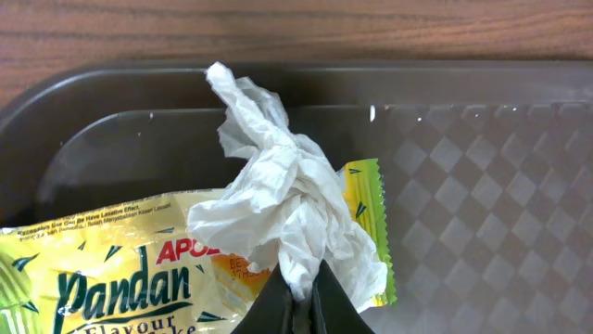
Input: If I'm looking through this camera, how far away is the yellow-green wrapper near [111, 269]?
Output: around 9.4cm
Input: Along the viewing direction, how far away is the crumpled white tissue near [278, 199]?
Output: around 8.6cm
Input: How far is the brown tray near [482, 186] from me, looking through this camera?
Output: around 13.4cm
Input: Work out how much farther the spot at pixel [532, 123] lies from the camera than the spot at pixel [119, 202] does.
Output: around 3.0cm
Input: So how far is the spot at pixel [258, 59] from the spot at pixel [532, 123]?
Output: around 13.1cm
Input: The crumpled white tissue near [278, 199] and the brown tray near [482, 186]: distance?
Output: around 10.0cm
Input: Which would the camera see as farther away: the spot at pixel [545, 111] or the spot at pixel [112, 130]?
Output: the spot at pixel [545, 111]
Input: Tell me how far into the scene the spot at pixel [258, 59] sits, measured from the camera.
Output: around 12.7cm
